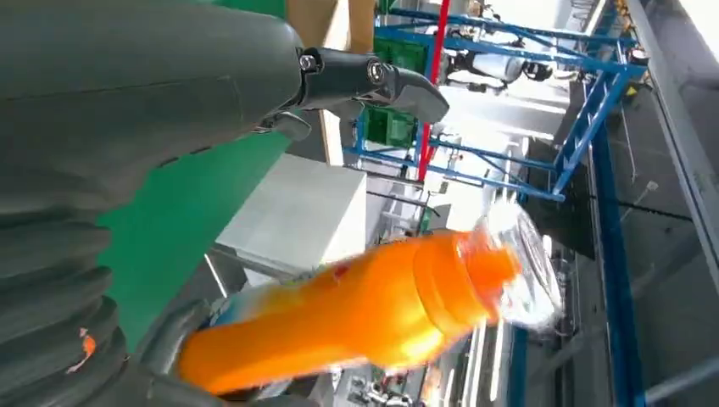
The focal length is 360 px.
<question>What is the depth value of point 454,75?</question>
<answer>About 3609mm</answer>
